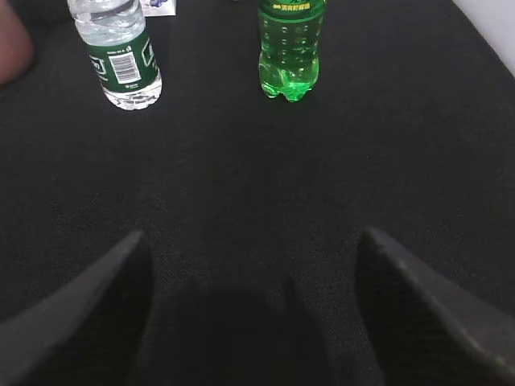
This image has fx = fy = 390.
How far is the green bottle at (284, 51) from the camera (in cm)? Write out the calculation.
Real span ≈ 5.8 cm
Edge pixels: (260, 51), (319, 51)
Span in pixels = 319 − 260 = 59 px
Distance from the camera = focal length × real span ÷ span in pixels = 390 × 5.8 ÷ 59 = 38.3 cm
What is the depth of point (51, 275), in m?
0.298
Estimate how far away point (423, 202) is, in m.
0.346
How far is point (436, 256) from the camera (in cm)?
31.5
